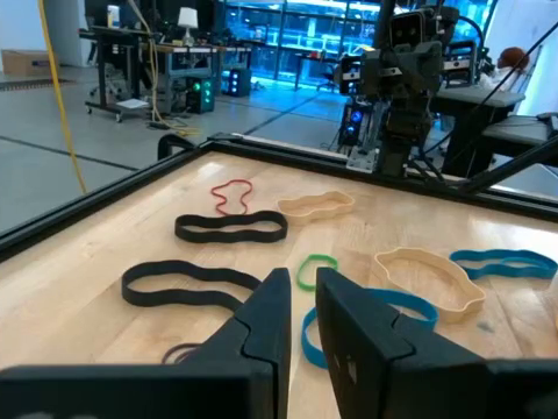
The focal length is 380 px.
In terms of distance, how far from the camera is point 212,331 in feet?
1.02

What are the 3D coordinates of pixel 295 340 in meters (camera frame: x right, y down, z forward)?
(0.014, 0.110, 0.315)

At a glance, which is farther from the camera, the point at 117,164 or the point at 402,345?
the point at 117,164

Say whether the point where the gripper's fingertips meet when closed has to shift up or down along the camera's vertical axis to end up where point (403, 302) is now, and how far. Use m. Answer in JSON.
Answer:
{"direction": "down", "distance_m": 0.073}

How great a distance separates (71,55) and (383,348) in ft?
20.17

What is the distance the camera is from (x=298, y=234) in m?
0.49

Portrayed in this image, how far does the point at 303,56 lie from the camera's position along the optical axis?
456.1 cm

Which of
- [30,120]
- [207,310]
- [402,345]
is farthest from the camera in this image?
[30,120]

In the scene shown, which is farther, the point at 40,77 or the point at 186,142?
the point at 40,77

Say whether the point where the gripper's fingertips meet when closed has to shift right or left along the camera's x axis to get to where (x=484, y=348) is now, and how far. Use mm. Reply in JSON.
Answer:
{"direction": "right", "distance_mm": 177}

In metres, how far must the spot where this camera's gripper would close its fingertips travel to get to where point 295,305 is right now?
0.26

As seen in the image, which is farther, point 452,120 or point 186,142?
point 452,120

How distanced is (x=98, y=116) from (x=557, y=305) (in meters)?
4.64

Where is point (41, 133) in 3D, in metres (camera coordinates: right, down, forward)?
(-2.144, -0.686, 3.298)

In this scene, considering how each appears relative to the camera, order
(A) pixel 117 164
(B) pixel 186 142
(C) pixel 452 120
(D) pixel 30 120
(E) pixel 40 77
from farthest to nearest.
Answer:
(E) pixel 40 77
(D) pixel 30 120
(A) pixel 117 164
(C) pixel 452 120
(B) pixel 186 142

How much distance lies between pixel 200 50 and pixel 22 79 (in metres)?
2.83

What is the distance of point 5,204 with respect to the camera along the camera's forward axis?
2.12 meters

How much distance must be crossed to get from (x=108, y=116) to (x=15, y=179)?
2048 millimetres

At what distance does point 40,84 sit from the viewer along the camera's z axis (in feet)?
16.97

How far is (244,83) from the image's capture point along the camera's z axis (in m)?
4.91

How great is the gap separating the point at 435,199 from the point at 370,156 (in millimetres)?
153

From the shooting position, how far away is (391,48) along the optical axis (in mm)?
543

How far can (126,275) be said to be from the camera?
34.6 centimetres

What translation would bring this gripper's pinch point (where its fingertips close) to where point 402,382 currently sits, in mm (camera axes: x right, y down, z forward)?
(12, 4, -56)

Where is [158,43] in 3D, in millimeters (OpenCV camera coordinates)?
(-1357, -1863, 4187)

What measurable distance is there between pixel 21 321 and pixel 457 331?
38.0 cm

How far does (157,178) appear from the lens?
59.7 cm
